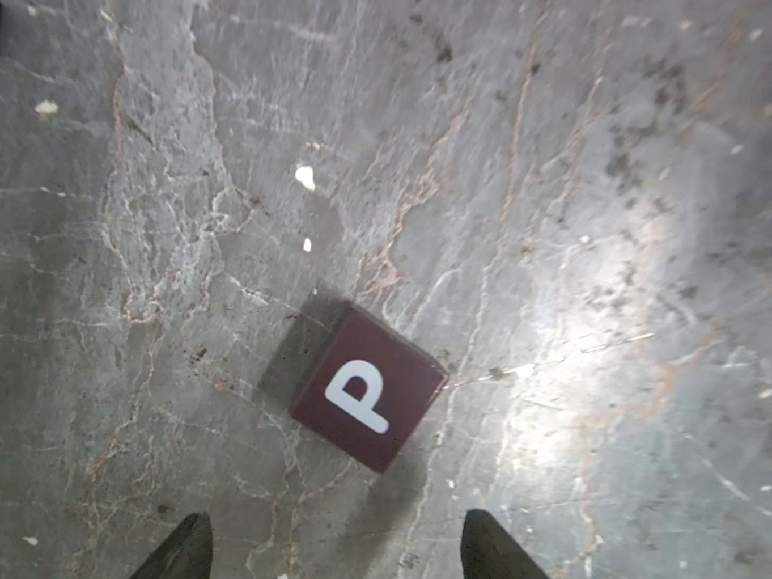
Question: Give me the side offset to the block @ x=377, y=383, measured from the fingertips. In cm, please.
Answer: 1.0 cm to the right.

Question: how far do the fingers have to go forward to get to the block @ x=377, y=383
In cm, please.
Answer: 1.4 cm.

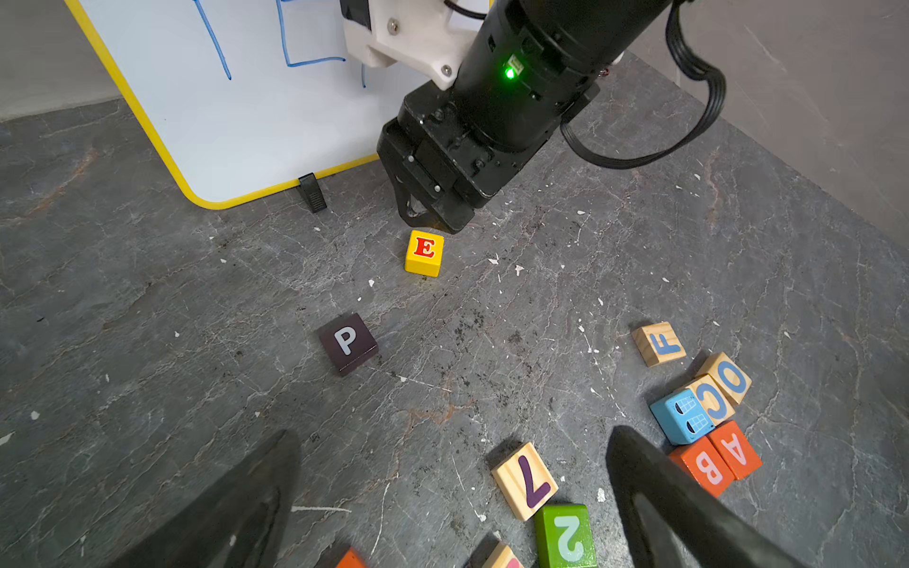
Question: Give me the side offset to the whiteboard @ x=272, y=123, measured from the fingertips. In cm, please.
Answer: 14.0 cm to the left.

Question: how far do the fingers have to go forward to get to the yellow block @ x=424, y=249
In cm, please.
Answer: 18.1 cm.

